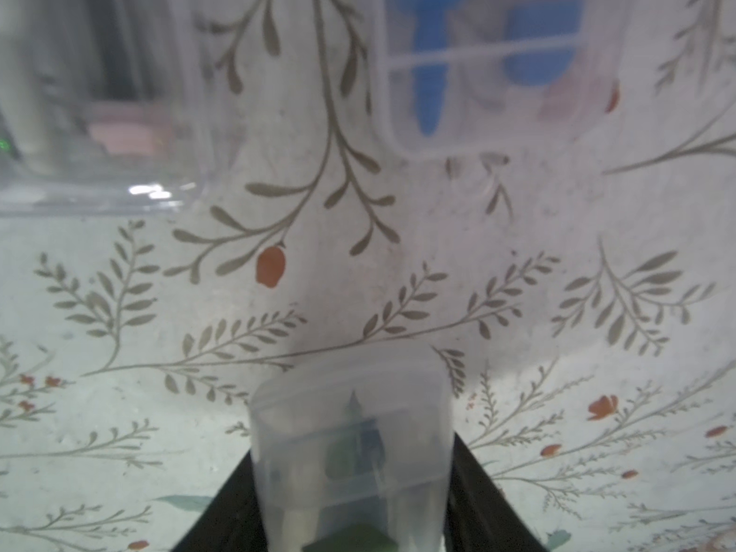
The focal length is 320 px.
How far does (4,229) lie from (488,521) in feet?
0.394

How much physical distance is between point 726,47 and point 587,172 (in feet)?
0.113

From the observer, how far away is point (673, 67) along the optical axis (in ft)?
0.235

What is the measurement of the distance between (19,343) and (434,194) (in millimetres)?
115

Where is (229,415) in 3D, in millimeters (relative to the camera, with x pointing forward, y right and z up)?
(101, -45, -42)

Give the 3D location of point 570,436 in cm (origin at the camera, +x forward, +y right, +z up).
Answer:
(12.7, 8.0, -5.9)

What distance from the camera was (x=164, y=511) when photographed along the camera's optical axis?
0.119 metres

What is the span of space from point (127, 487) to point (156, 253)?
0.090 metres

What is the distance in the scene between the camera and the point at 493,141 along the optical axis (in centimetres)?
7.4

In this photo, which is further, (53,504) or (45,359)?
(53,504)

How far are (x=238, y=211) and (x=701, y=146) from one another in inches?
4.53

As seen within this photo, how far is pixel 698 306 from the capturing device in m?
0.104

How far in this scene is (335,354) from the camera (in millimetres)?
96

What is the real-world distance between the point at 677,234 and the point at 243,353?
128mm

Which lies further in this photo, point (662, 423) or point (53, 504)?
point (662, 423)

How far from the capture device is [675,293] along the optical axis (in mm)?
101

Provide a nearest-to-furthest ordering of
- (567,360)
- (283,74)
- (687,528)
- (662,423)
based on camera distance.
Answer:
1. (283,74)
2. (567,360)
3. (662,423)
4. (687,528)

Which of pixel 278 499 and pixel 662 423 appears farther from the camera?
pixel 662 423

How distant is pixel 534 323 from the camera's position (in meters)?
0.099

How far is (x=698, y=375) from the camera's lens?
119 millimetres

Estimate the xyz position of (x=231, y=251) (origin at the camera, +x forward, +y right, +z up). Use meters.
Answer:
(0.078, -0.034, 0.006)

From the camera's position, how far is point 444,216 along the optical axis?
0.080 metres

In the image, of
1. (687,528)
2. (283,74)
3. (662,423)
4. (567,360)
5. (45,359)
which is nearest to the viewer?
(283,74)
